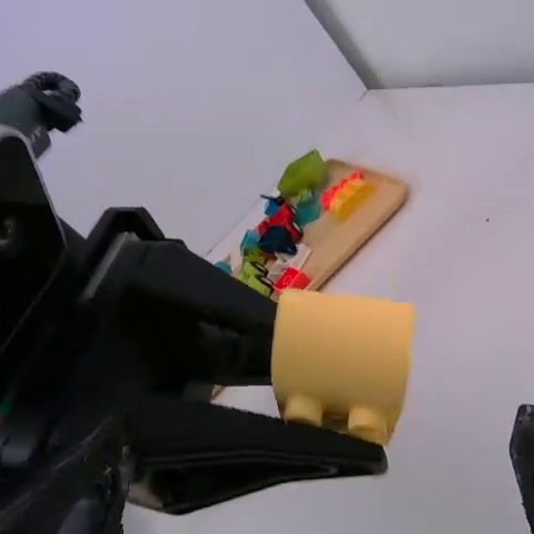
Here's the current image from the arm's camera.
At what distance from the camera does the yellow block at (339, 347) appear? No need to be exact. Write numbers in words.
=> Ten centimetres.
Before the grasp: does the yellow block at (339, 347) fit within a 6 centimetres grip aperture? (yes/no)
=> Yes.
